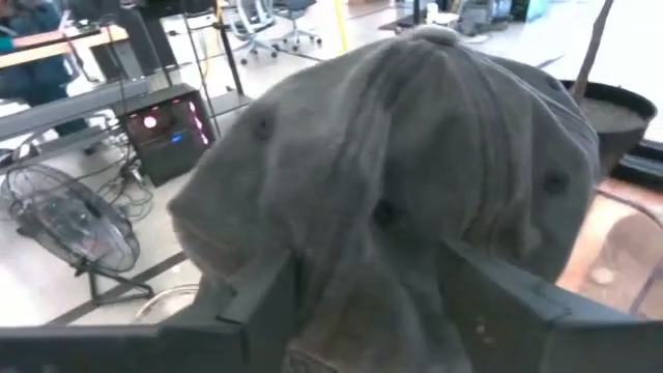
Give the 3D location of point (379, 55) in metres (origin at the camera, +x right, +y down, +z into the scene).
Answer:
(0.014, -0.041, 0.101)

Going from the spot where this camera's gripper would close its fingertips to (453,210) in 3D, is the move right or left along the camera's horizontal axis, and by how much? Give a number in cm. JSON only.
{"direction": "right", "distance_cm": 2.7}

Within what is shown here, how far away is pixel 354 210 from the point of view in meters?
0.096

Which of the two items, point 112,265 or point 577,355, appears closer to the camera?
point 577,355

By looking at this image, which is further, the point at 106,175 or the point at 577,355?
the point at 106,175

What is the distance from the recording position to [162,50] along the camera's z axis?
8.931ft

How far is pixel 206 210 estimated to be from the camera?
0.370ft

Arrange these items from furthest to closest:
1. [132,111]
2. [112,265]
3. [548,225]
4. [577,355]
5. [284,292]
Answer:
[132,111]
[112,265]
[548,225]
[284,292]
[577,355]

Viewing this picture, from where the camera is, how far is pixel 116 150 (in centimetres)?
237.7

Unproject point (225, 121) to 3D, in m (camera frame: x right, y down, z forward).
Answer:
(-0.841, -0.529, 2.586)

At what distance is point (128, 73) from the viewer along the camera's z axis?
7.142 ft

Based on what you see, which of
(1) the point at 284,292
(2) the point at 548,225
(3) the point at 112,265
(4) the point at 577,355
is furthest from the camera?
(3) the point at 112,265

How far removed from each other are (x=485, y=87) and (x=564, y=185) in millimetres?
43

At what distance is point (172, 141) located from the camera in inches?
81.44

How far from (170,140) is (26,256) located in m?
0.924

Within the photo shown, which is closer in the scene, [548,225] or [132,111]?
[548,225]

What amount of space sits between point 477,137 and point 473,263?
3.9cm

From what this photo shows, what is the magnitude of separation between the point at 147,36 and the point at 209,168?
117.28 inches

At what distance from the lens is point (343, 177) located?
0.309ft

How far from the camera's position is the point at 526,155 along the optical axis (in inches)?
4.12

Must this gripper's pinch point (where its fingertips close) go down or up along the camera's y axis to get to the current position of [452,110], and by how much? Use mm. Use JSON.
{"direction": "up", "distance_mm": 43}

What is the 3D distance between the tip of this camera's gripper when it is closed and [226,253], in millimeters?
46

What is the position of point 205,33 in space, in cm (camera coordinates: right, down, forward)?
(-122.4, -148.9, 316.8)

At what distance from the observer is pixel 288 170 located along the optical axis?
0.099 meters

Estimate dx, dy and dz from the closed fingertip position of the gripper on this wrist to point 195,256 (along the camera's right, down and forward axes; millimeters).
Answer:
(-59, 4, 7)

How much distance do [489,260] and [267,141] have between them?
0.073 metres

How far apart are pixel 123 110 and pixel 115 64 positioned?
46.6 centimetres
